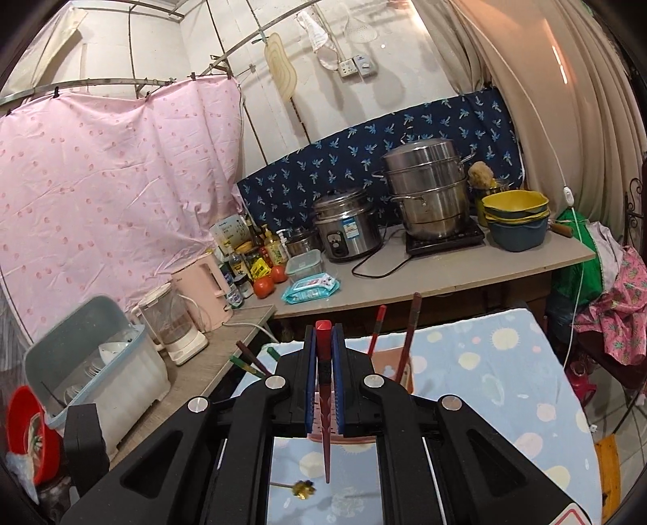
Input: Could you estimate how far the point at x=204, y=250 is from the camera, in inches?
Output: 43 in.
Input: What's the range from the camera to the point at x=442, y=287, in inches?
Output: 24 in.
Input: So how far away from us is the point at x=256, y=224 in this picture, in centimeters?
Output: 140 cm.
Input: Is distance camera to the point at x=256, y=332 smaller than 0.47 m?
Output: No.
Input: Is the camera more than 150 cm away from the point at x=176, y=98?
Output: No.
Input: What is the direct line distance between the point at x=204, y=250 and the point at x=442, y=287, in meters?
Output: 1.01 m.
